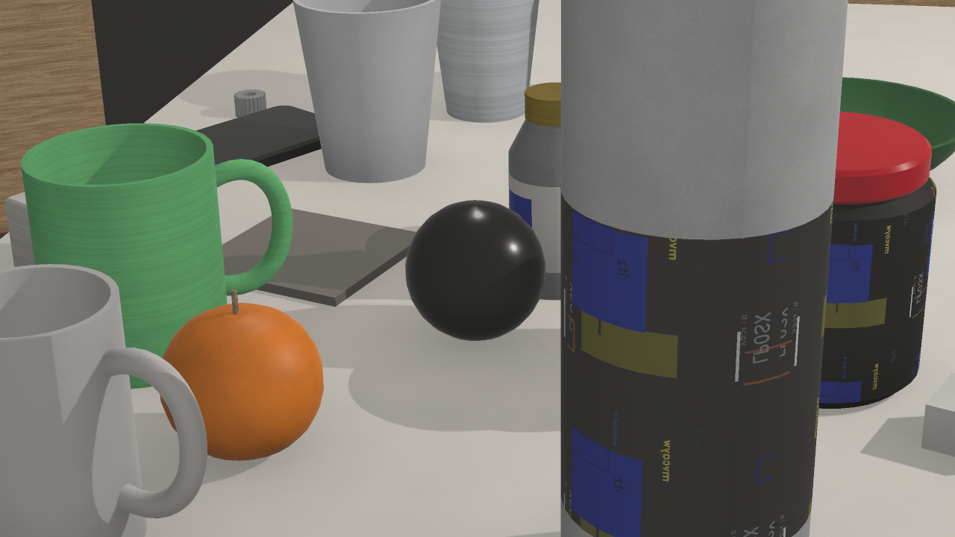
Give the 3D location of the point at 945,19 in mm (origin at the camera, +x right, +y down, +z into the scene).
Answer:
(369, -196, 1291)

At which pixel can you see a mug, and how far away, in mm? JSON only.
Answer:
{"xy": [80, 411], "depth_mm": 582}

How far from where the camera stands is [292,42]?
126.9 centimetres

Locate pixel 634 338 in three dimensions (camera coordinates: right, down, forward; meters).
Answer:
(0.049, 0.022, 0.512)

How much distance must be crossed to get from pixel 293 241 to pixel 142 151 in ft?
0.413

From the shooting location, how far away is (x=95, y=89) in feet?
11.080

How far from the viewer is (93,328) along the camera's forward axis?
577mm

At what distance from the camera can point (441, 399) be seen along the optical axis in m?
0.729

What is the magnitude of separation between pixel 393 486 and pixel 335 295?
180 mm

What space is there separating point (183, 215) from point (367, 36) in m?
0.244

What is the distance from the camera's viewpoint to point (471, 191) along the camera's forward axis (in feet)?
3.168

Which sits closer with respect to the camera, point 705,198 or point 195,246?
point 705,198

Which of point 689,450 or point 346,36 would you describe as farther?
point 346,36

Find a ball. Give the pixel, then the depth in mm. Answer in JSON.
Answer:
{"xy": [475, 270], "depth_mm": 743}

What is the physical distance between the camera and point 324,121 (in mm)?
975

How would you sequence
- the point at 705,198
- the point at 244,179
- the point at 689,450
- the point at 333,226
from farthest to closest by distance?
the point at 333,226 > the point at 244,179 > the point at 689,450 > the point at 705,198

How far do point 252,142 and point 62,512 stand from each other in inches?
18.38

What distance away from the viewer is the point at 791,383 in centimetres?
52.3

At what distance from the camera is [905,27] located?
127.3cm
